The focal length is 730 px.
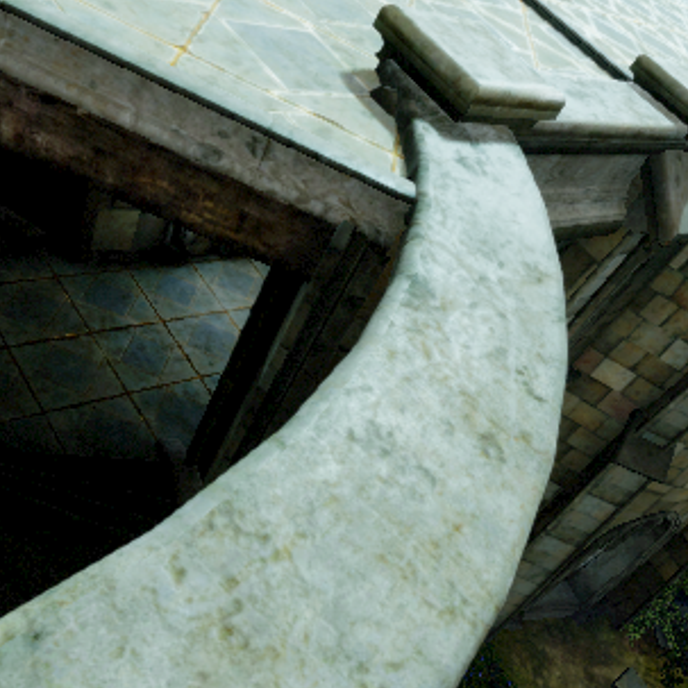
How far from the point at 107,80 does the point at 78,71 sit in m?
0.13

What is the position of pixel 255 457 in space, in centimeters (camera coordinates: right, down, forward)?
(-25, 33, 203)

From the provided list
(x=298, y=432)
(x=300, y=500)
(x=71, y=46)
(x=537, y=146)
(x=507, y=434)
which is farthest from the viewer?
(x=537, y=146)

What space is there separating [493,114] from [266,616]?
365 cm

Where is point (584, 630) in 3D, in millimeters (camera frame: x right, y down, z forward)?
(5620, 6722, 16441)

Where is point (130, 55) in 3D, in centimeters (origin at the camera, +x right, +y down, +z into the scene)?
(-97, -128, 344)

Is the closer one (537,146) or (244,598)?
(244,598)

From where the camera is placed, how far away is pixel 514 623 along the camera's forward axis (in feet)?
50.4

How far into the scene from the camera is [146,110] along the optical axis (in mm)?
3483

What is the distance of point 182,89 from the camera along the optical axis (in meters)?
3.44

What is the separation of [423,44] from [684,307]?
26.4 feet

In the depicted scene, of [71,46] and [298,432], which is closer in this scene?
[298,432]

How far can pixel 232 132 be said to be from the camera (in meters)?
3.55

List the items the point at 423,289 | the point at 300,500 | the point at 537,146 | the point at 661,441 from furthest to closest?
1. the point at 661,441
2. the point at 537,146
3. the point at 423,289
4. the point at 300,500

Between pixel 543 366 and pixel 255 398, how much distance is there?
198 cm

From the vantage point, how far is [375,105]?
4.52 meters

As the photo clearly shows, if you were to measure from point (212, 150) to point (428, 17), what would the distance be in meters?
2.04

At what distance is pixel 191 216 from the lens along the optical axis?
3787 millimetres

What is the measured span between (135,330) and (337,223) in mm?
5594

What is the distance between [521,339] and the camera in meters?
3.09

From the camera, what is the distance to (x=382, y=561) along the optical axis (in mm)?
1949

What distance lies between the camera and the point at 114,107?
11.3 ft

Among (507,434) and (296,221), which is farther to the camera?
(296,221)
